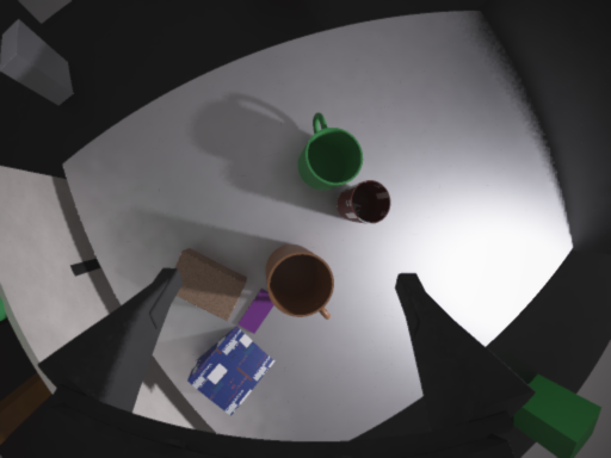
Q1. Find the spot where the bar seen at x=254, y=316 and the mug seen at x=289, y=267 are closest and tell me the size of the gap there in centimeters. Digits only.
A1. 0.9

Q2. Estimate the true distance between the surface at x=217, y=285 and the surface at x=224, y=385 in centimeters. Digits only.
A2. 17.9

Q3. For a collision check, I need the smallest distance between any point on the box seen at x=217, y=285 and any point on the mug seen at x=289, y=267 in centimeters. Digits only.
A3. 3.2

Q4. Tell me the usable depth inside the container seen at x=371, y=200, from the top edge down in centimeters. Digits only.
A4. 7.8

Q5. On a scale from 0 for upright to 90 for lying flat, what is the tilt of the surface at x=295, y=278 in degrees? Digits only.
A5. 90

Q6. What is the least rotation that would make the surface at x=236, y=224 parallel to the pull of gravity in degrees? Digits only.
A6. 90

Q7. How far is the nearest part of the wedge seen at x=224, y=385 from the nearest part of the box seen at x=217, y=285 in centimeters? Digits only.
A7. 2.8

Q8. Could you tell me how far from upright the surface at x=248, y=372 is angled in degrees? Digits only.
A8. 57

